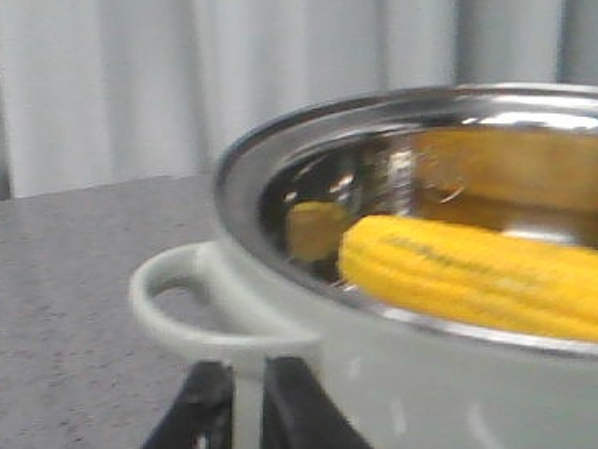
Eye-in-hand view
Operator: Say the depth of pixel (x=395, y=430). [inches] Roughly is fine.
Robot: 8 in
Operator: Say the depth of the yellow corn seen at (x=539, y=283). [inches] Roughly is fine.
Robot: 12 in
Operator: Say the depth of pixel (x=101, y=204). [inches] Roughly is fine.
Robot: 25 in
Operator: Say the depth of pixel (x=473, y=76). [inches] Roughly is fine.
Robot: 31 in
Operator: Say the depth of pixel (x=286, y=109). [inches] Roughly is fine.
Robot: 27 in
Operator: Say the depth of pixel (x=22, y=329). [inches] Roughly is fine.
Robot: 18 in
